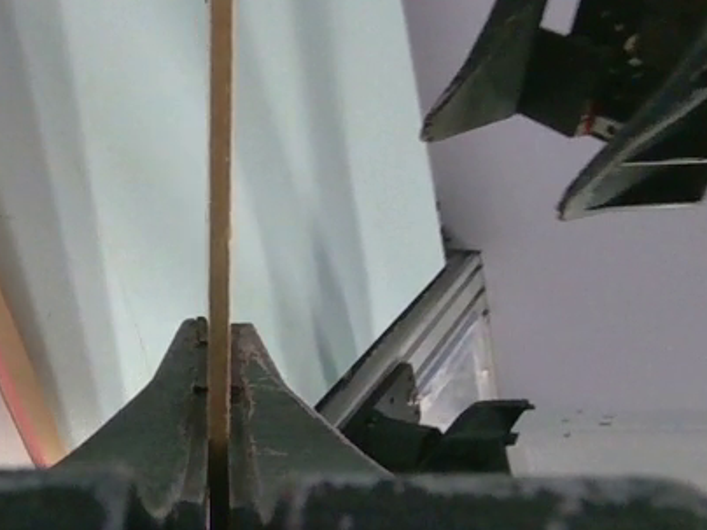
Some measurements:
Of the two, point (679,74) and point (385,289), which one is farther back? point (385,289)
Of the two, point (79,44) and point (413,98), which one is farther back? point (413,98)
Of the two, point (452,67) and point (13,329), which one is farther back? point (452,67)
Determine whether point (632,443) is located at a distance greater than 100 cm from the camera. no
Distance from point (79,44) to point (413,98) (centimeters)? 42.1 cm
